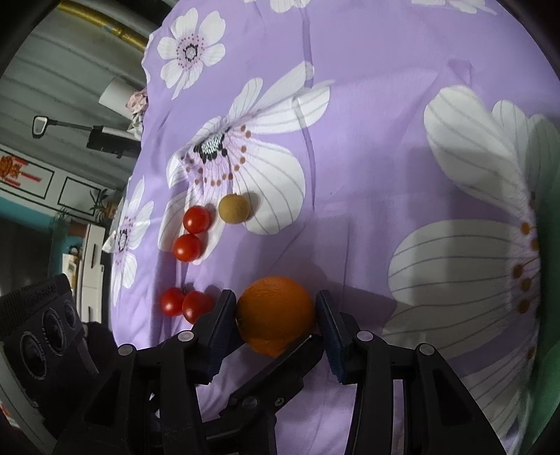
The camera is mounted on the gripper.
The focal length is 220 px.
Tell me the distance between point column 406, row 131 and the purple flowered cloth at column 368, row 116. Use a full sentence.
The distance separating point column 406, row 131 and the purple flowered cloth at column 368, row 116 is roughly 3 centimeters.
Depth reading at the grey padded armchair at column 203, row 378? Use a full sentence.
I can't see the grey padded armchair here.
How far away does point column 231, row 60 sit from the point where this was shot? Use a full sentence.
The distance between the lens and point column 231, row 60 is 29 centimeters.
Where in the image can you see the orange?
column 275, row 316
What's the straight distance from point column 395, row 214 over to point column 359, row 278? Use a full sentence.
The distance separating point column 395, row 214 and point column 359, row 278 is roughly 4 centimeters.
